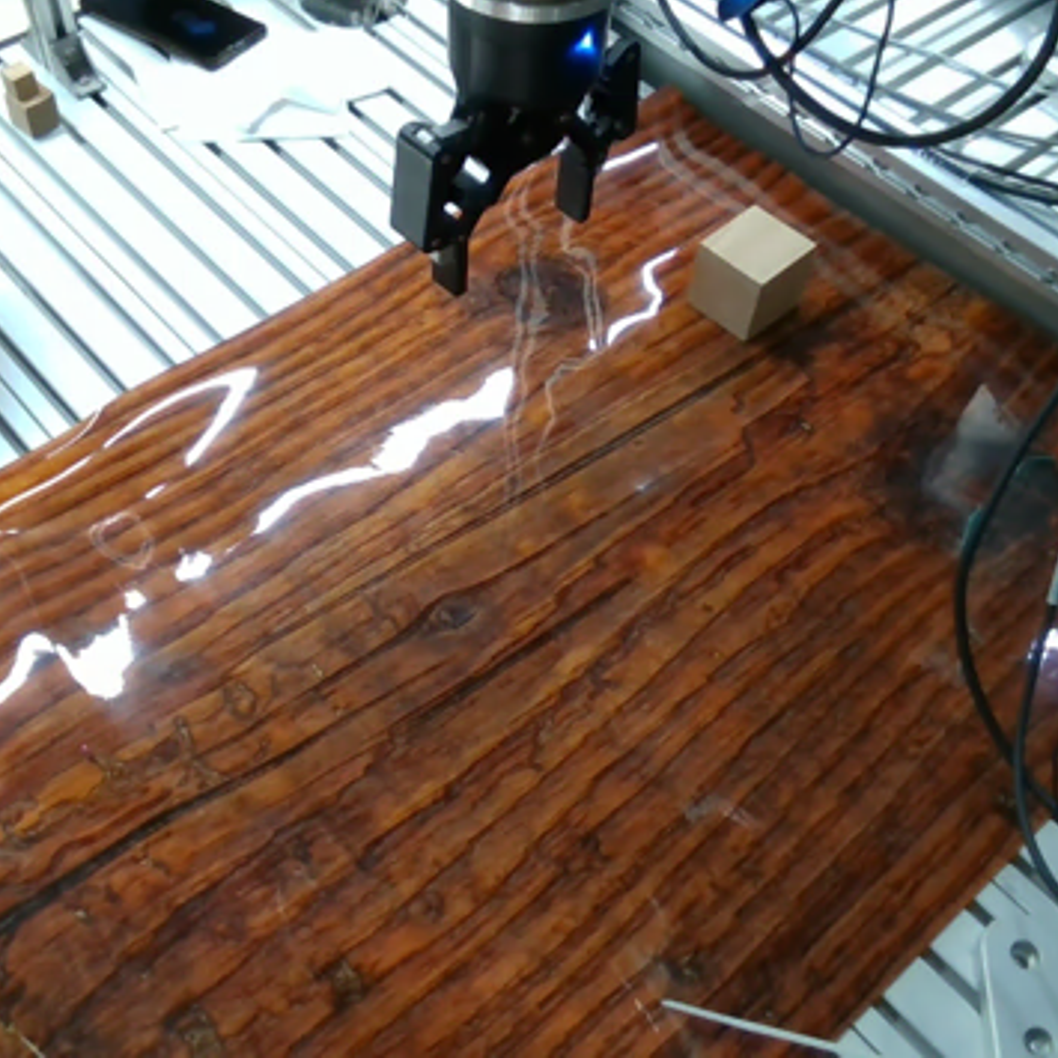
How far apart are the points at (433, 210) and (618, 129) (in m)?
0.129
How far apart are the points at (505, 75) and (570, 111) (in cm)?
6.0
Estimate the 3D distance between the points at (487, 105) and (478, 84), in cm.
1.3
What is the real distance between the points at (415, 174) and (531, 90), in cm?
6.8
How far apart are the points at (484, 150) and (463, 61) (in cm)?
4.5
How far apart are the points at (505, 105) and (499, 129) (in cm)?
1.2
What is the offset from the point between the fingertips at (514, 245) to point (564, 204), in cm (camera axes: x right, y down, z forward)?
2.9, -2.7, 1.8
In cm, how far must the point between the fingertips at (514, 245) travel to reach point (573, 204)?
4.3
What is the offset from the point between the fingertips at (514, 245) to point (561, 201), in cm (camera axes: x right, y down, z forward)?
2.7, -2.8, 1.8
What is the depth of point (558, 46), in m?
0.614
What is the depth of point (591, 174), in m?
0.736
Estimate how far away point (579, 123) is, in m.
0.690
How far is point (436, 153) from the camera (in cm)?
63.7
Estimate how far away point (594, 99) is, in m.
0.729
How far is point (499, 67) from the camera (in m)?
0.622
